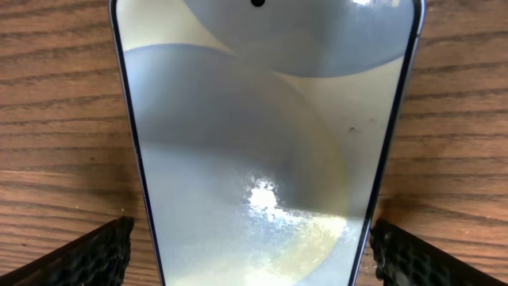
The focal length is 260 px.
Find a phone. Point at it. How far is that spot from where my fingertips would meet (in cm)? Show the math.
Where the fingertips would meet: pixel (252, 234), depth ≈ 9.5 cm
Phone: pixel (263, 80), depth ≈ 7.5 cm
Forward = object depth - fingertip depth = 7.5 - 9.5 = -2.0 cm
Right of the fingertips ≈ 0.4 cm
Down from the fingertips ≈ -5.2 cm
Total distance = sqrt(forward^2 + right^2 + down^2) = sqrt((-2.0)^2 + 0.4^2 + (-5.2)^2) = 5.6 cm
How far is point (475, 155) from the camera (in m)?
0.080
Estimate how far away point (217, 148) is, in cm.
8.5
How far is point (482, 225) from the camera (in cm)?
9.0
